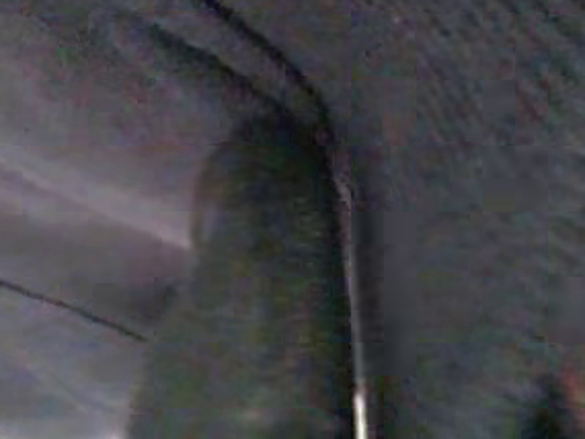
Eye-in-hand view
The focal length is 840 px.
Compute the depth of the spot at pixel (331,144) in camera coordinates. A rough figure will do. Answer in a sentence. Relative to the camera, the spot at pixel (331,144) sits at a depth of 8 centimeters.
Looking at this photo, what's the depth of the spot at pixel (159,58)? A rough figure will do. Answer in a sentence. Relative to the camera, the spot at pixel (159,58) sits at a depth of 9 centimeters.
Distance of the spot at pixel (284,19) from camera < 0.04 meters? no
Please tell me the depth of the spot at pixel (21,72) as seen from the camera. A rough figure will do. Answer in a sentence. The camera is separated from the spot at pixel (21,72) by 9 centimeters.
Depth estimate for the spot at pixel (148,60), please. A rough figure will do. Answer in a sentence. Along the camera's viewing axis, the spot at pixel (148,60) is 9 centimeters out.
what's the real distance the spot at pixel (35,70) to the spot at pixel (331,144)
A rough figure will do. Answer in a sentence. The vector from the spot at pixel (35,70) to the spot at pixel (331,144) has a length of 3 centimeters.
